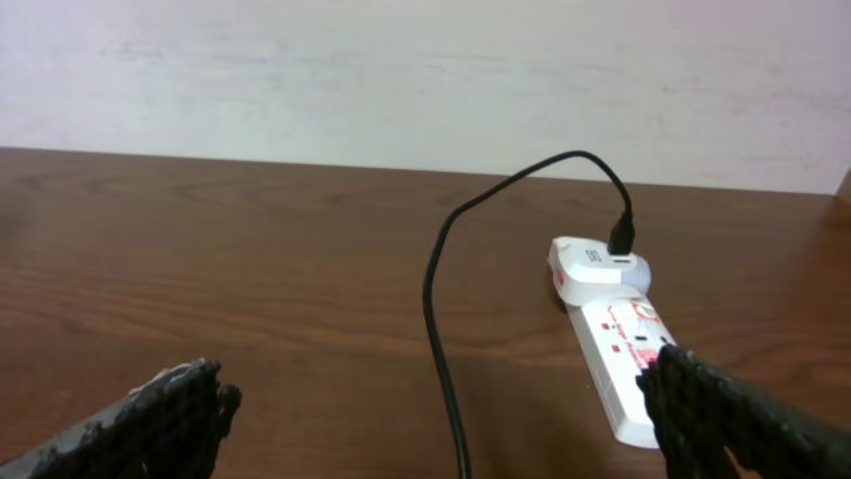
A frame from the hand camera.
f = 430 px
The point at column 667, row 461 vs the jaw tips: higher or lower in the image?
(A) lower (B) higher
A
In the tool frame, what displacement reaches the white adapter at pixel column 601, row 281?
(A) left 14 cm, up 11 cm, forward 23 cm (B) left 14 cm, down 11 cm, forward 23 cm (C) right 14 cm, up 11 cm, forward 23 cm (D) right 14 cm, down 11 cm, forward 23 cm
D
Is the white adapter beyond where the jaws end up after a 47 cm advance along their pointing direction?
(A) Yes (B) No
B
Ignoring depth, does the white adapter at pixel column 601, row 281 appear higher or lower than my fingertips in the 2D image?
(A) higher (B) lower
A
